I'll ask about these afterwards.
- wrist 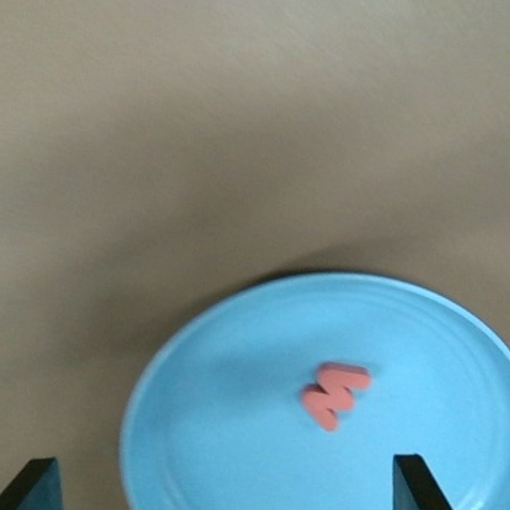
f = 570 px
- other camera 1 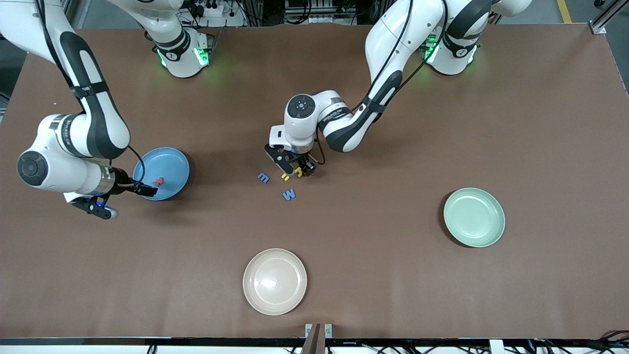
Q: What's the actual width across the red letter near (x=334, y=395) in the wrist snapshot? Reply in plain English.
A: The true width of the red letter near (x=334, y=395) in the wrist snapshot is 1.3 in.
